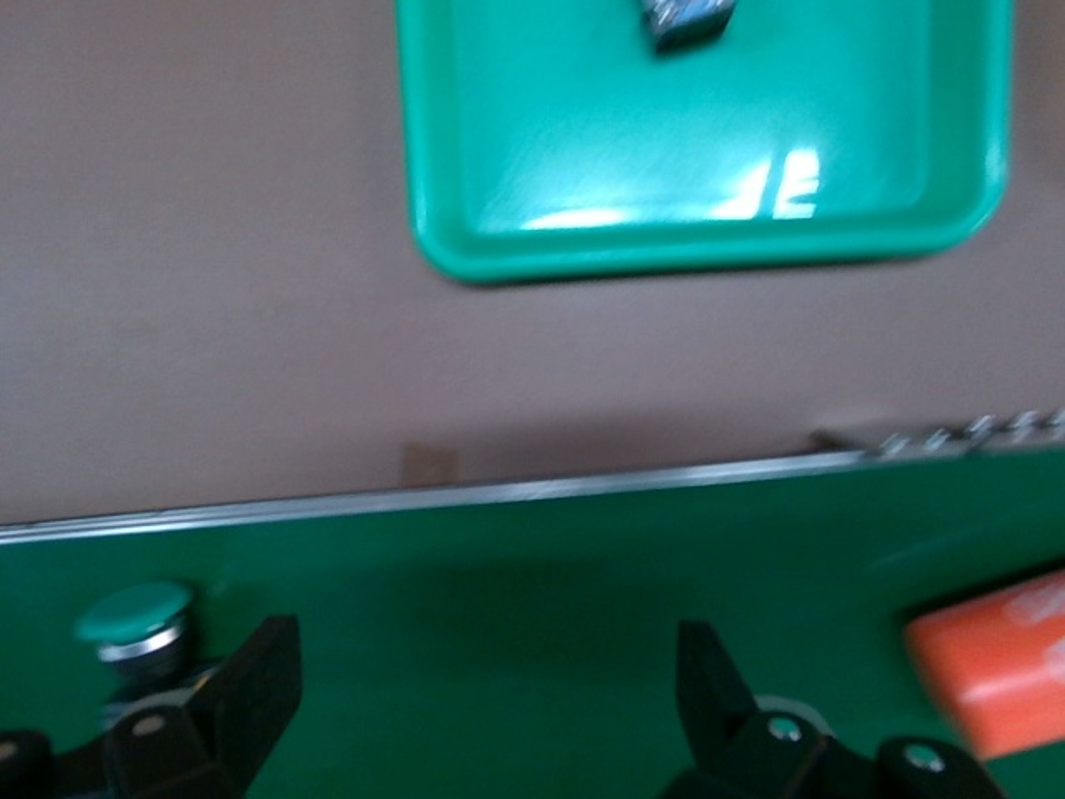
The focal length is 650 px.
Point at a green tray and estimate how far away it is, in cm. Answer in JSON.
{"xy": [837, 132], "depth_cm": 28.8}
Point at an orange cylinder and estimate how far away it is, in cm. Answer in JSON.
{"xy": [989, 653], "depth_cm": 22.3}
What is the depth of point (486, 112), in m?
0.304
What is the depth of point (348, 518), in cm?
26.0
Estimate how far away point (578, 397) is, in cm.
31.5
